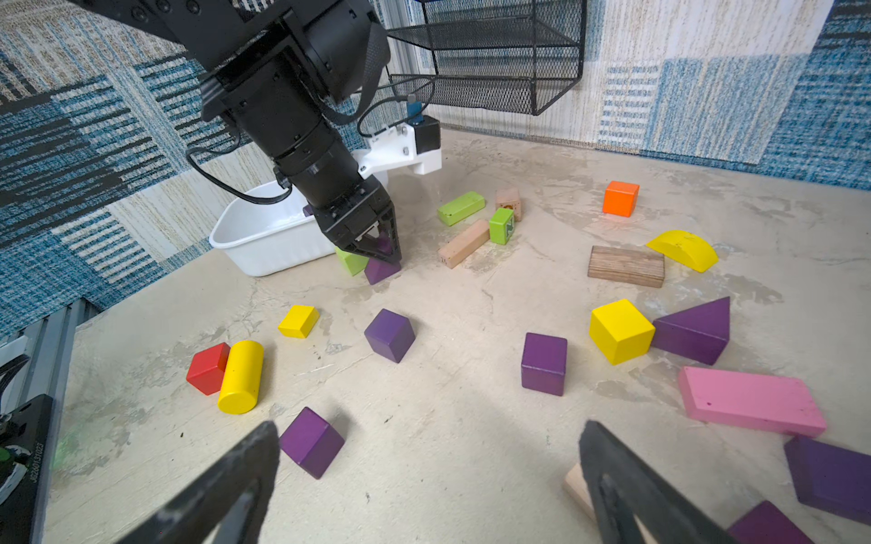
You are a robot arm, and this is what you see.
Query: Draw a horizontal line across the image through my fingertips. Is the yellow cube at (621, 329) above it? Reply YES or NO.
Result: YES
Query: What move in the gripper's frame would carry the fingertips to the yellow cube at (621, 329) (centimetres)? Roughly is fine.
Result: Right 14 centimetres, down 5 centimetres, forward 12 centimetres
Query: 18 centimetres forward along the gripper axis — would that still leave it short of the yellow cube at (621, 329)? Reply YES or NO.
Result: NO
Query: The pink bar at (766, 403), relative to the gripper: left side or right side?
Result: Right
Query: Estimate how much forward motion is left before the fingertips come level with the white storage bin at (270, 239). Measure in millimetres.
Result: About 292 millimetres
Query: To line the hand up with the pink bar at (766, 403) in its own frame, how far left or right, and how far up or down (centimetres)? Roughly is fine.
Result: Right 20 centimetres, down 6 centimetres
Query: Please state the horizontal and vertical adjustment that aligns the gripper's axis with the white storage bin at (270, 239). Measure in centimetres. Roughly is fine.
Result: Left 20 centimetres, down 5 centimetres
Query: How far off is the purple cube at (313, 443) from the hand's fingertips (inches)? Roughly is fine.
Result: About 6 inches
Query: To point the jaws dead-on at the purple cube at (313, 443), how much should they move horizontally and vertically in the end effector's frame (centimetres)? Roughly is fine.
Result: Left 8 centimetres, down 11 centimetres
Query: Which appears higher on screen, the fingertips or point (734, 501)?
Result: The fingertips
